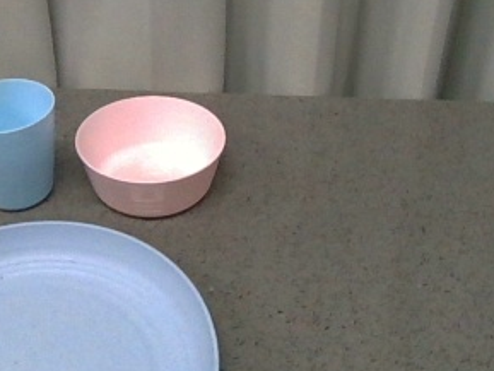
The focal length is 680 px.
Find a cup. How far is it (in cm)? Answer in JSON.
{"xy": [17, 137], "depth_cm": 49.3}
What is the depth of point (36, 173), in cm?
52.4
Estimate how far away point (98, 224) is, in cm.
52.3
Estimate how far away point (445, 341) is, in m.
0.421
